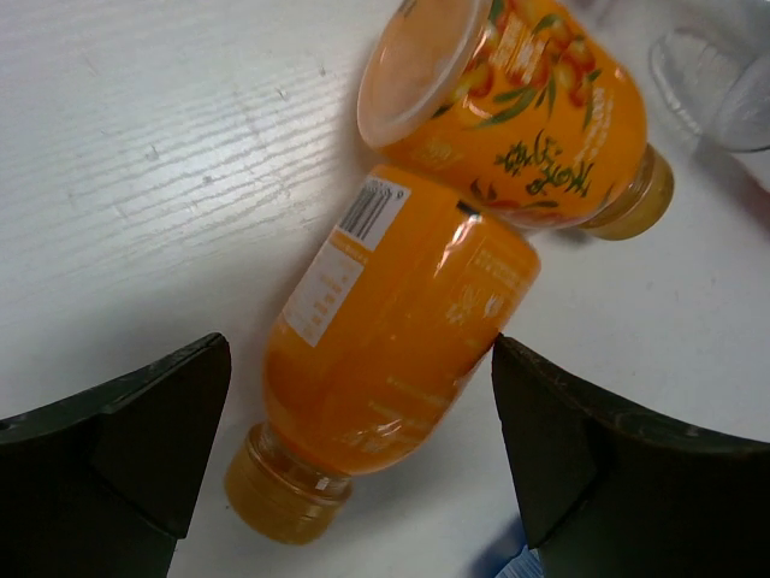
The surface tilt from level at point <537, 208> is 65°.
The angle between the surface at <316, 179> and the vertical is 90°.
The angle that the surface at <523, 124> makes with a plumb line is 60°.
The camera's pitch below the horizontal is 72°.
